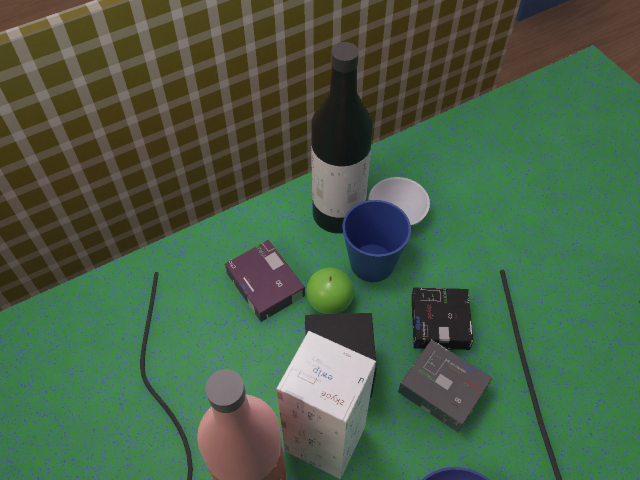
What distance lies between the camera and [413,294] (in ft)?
2.979

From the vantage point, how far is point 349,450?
76.5cm

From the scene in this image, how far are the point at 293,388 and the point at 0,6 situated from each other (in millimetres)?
2300

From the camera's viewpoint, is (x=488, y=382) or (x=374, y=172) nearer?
(x=488, y=382)

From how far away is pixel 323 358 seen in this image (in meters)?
0.669

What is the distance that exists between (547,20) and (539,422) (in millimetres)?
1915

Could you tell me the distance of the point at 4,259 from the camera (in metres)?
1.138

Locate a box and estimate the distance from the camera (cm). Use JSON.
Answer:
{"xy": [324, 403], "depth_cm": 64.4}

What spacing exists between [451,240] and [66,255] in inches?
26.31

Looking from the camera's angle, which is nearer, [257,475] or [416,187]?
[257,475]

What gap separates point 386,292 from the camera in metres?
0.937

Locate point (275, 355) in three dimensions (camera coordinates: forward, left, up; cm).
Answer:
(88.6, 5.7, -14.7)

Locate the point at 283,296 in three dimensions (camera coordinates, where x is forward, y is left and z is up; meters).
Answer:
(0.904, 0.048, -0.074)

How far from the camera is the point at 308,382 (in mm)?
655

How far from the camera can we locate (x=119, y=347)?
0.892 m

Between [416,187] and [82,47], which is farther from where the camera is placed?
[416,187]

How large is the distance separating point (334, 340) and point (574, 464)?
0.317 meters

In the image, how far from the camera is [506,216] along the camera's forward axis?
1.006 metres
